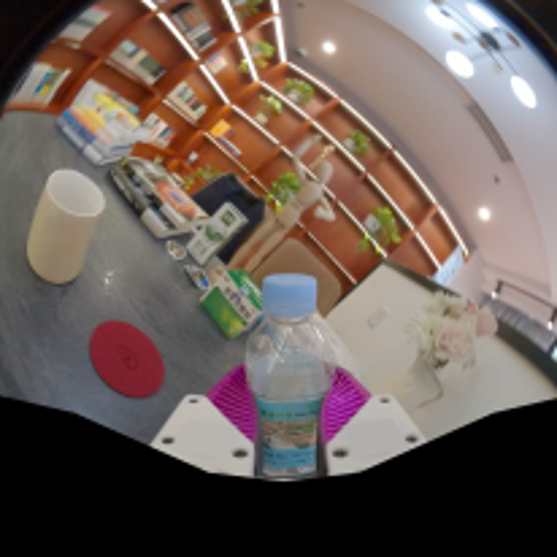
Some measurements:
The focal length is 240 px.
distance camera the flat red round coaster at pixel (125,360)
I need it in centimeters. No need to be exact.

It's 19 centimeters away.

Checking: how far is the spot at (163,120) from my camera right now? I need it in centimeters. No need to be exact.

The camera is 169 centimeters from the spot at (163,120).

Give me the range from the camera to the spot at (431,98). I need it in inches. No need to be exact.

Roughly 43 inches.

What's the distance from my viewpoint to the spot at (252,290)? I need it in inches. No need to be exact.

It's 15 inches away.

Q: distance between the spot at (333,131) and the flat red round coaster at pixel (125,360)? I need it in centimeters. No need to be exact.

Just about 260 centimeters.

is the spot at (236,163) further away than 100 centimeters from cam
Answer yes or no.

yes

